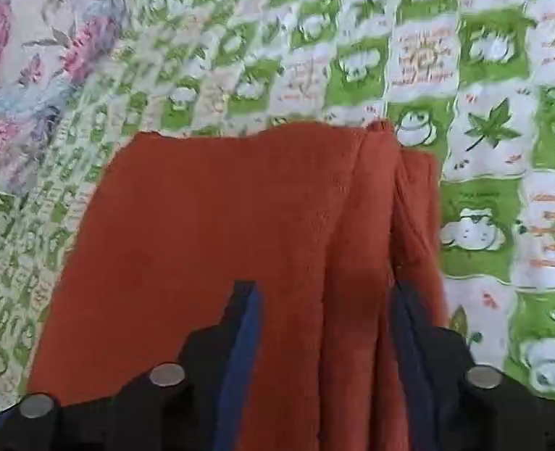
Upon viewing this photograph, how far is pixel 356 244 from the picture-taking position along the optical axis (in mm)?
146

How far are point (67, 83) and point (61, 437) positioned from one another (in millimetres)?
578

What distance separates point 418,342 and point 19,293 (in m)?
0.446

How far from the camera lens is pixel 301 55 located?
27.6cm

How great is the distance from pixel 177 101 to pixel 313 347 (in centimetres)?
26.8

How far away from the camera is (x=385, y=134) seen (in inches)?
6.40

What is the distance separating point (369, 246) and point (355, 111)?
11.4cm

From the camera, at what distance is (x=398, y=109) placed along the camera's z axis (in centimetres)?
21.8

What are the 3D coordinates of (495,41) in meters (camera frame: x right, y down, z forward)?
(0.107, -0.090, 0.189)

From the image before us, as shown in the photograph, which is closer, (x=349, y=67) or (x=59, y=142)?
(x=349, y=67)

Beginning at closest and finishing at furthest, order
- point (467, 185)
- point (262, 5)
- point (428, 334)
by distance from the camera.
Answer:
1. point (428, 334)
2. point (467, 185)
3. point (262, 5)

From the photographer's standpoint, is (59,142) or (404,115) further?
(59,142)

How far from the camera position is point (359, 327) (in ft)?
0.444

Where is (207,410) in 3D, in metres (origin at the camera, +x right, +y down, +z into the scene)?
(-0.014, 0.035, 0.078)

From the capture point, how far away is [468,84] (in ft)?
0.643

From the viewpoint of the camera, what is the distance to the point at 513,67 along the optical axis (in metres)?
0.181

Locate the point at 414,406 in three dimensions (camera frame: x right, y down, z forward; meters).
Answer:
(0.028, 0.038, 0.085)

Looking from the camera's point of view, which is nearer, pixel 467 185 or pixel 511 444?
pixel 511 444

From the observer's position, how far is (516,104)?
6.97 inches

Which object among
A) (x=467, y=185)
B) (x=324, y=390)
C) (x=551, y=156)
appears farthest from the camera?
(x=467, y=185)

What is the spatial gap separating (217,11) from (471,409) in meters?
0.388

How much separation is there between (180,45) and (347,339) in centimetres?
33.9

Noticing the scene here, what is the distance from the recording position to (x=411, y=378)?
0.296ft
